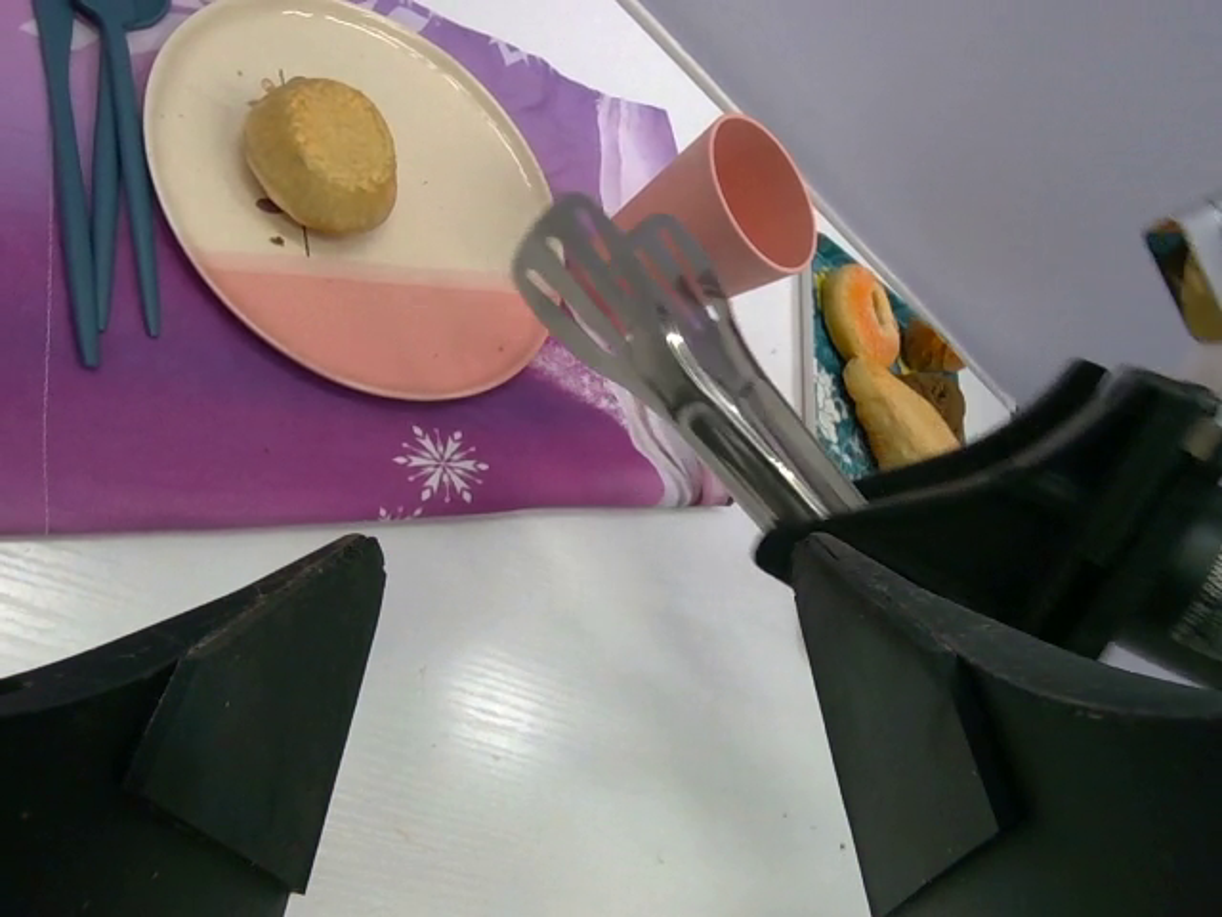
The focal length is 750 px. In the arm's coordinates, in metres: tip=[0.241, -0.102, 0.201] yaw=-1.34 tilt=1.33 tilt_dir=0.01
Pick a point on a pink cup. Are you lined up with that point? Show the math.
Pink cup: at (760, 209)
Spot straight below the gripper: (268, 646)
Offset right in the picture ≈ 0.193 m
Offset up in the picture ≈ 0.241 m
Picture right, in the arm's axes = (cos(yaw), sin(yaw)) = (cos(-1.34), sin(-1.34)) = (0.229, -0.973)
Picture up, in the arm's axes = (-sin(yaw), cos(yaw)) = (0.973, 0.229)
Move = offset right × picture right + offset up × picture up = 0.193 × (0.229, -0.973) + 0.241 × (0.973, 0.229) = (0.279, -0.133) m
New position = tip + move = (0.241, -0.102) + (0.279, -0.133) = (0.520, -0.235) m
Length of the move = √(0.279² + (-0.133)²) = 0.309 m
Lined up (within 0.02 m)? 0.309 ≥ 0.02, so no
